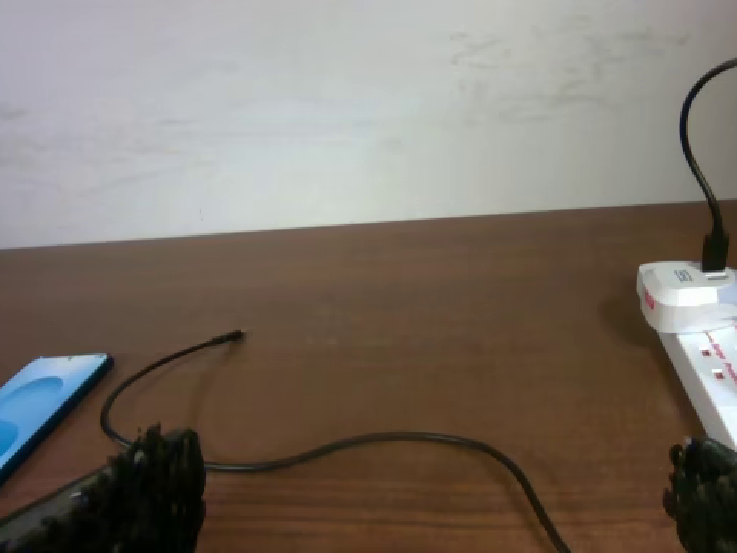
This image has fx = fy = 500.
The Euclidean distance from the gripper fingertips to the phone at pixel (14,420) is 0.42 m.
